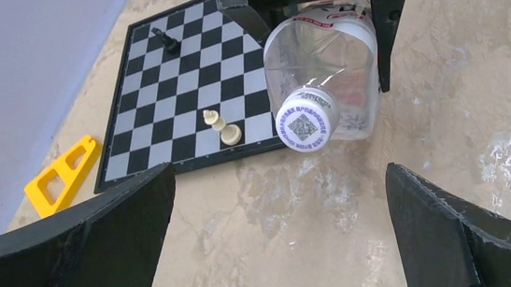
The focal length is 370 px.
Would a straight-line move of 0.02 meters from the gripper's fingertips be enough to reach the cap at (x=305, y=121)?
no
Quick one: left or right to back the gripper off from the bottle?
left
Picture-wise, does getting the bottle to the cap at (x=305, y=121) require moving it down or up?
down
